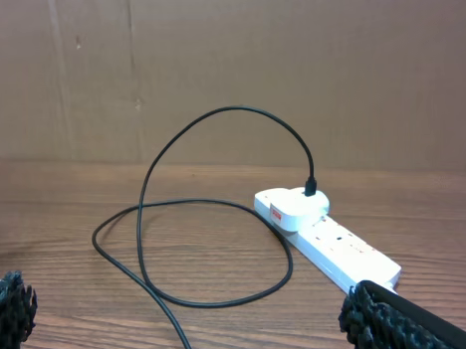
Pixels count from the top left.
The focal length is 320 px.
<question>how far till the fingertips are even with the white plug block seen at 349,260</question>
<answer>0.201 m</answer>
<question>If I wanted my jaws lined up with the white plug block seen at 349,260, how far would I slide sideways?</question>
<answer>right 0.159 m</answer>
